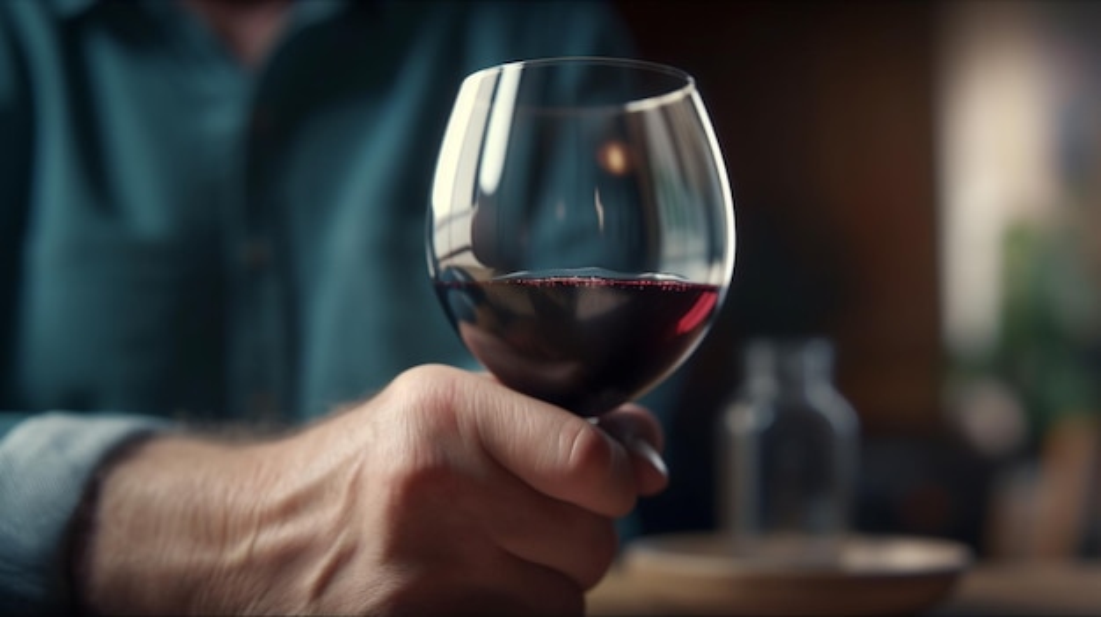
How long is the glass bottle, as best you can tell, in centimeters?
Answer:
Best guess, 11.6 cm.
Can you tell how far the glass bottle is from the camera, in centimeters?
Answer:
Its depth is about 101.0 cm.
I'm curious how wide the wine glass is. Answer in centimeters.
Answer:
Approximately 9.9 cm.
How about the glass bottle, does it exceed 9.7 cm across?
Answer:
no
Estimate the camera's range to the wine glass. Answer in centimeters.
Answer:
The camera is 63.3 cm from the wine glass.
